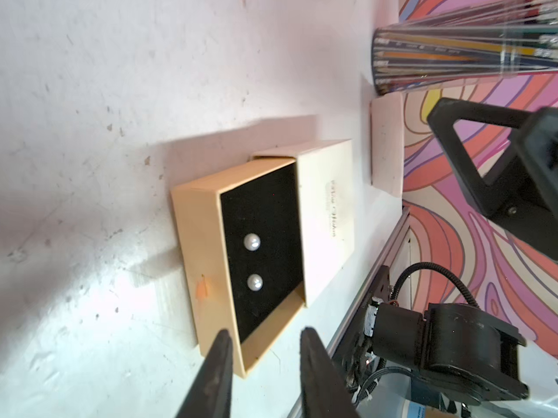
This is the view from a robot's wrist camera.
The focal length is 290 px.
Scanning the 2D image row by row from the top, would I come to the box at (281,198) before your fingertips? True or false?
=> true
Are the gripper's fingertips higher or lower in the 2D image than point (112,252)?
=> lower
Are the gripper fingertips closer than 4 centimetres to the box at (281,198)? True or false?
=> false
